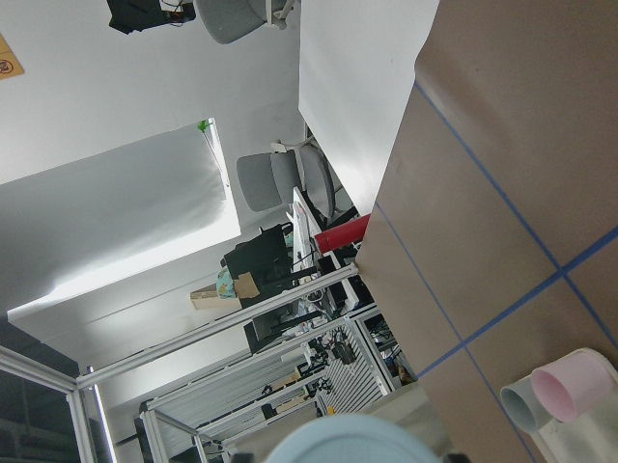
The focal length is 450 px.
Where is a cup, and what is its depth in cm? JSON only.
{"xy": [522, 405], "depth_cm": 73.0}
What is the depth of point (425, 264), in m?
1.016
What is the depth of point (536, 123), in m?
0.576
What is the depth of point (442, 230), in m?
0.887
